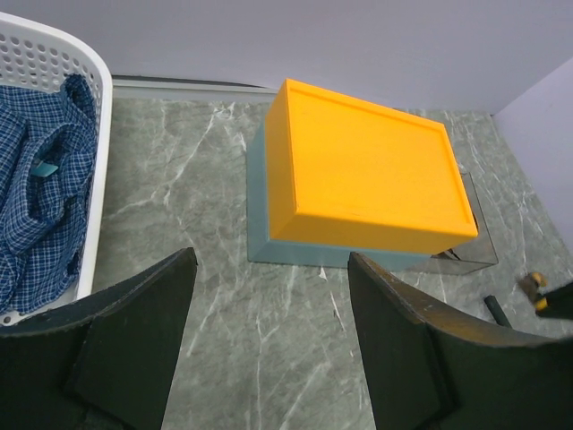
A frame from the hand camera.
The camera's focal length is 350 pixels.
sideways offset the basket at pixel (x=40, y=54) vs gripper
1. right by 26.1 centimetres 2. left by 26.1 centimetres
2. left by 26.1 centimetres
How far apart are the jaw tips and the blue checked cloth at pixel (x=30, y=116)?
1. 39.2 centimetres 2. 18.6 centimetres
1. 39.2 centimetres
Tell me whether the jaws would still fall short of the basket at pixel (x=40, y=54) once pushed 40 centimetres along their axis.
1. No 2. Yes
1. No
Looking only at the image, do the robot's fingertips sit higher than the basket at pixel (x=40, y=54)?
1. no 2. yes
1. no
